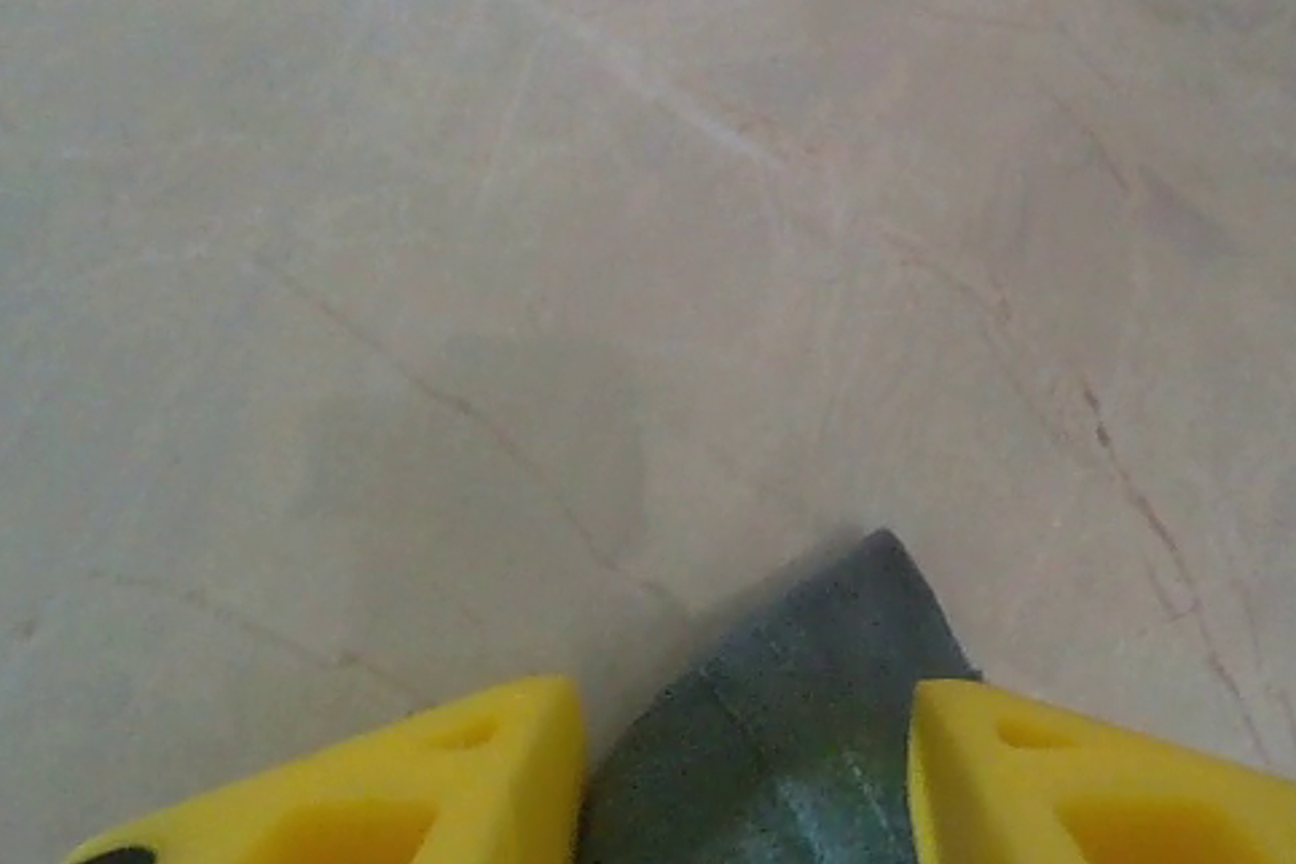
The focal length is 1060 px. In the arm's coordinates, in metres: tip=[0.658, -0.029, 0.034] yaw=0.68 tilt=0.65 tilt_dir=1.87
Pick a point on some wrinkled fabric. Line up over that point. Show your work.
Wrinkled fabric: at (747, 833)
Going straight down, the gripper lands at: (744, 737)
Gap right in the image ≈ 0.000 m
Gap up in the image ≈ -0.008 m
Image right, in the arm's axes = (cos(yaw), sin(yaw)) = (cos(0.68), sin(0.68)) = (0.778, 0.629)
Image up, in the arm's axes = (-sin(yaw), cos(yaw)) = (-0.629, 0.778)
Move = gap right × image right + gap up × image up = 0.000 × (0.778, 0.629) + (-0.008) × (-0.629, 0.778) = (0.005, -0.006) m
New position = tip + move = (0.658, -0.029) + (0.005, -0.006) = (0.663, -0.035) m
Distance to move = √(0.005² + (-0.006)²) = 0.008 m
Lined up to begin with (within 0.02 m)? 0.008 < 0.02, so yes
